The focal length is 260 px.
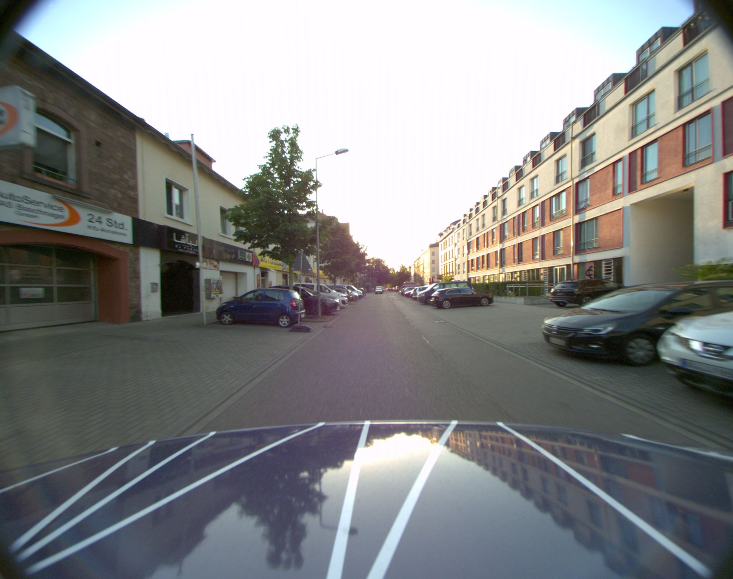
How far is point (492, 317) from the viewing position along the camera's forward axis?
13016 mm

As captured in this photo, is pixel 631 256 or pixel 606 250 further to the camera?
pixel 606 250

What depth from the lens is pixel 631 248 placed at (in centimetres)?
1751

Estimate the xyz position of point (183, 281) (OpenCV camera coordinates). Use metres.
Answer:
(-9.49, -0.57, 13.23)

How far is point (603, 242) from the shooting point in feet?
64.5

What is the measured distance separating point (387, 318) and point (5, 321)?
13.0 metres

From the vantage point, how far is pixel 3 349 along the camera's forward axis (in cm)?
621

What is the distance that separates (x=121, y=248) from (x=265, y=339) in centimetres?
652

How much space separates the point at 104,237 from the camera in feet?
28.3

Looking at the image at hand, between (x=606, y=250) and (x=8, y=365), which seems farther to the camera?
(x=606, y=250)

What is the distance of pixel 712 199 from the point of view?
43.0ft

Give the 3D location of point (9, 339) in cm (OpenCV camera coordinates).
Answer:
(-978, 128, 702)

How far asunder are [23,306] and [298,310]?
7.81 metres

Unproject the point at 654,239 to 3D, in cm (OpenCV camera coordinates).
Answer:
(1974, -365, 1775)

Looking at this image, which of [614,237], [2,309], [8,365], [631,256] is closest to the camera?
[8,365]

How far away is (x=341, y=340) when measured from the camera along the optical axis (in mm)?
8492

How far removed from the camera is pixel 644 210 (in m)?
17.6

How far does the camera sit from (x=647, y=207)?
1763cm

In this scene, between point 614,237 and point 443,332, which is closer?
point 443,332

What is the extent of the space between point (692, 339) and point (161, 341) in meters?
11.1

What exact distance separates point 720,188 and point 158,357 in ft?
79.9

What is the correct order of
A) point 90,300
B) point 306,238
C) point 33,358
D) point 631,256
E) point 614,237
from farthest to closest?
point 614,237
point 631,256
point 306,238
point 90,300
point 33,358

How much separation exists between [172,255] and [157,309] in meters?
2.51
